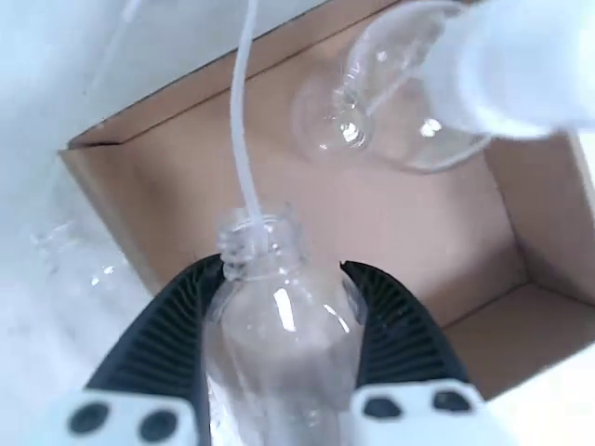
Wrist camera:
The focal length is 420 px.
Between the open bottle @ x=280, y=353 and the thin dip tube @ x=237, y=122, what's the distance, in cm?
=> about 10.7 cm
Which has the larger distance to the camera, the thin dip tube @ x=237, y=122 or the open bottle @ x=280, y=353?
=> the thin dip tube
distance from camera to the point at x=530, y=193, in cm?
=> about 18.6 cm
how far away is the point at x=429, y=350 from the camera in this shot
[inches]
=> about 3.7 in
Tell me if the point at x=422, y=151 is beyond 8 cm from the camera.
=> yes
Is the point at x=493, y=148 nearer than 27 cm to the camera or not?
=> yes
